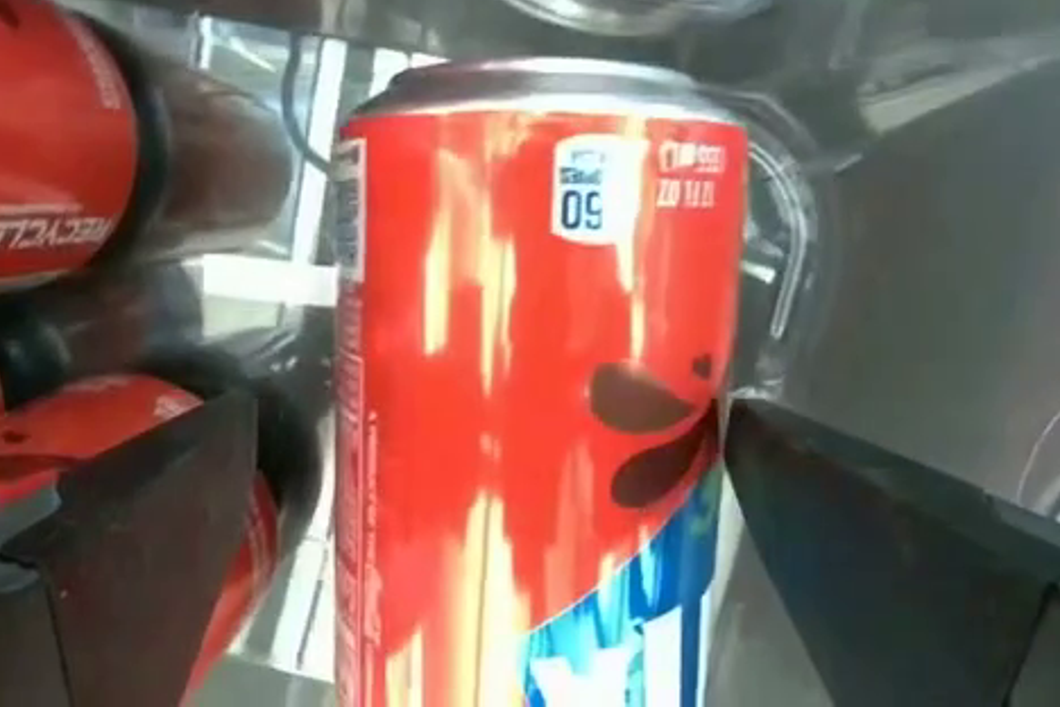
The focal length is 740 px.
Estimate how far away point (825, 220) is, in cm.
13.6
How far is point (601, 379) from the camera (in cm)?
8.5
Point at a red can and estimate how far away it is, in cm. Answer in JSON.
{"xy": [535, 347], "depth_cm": 8.4}
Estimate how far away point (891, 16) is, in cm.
12.9
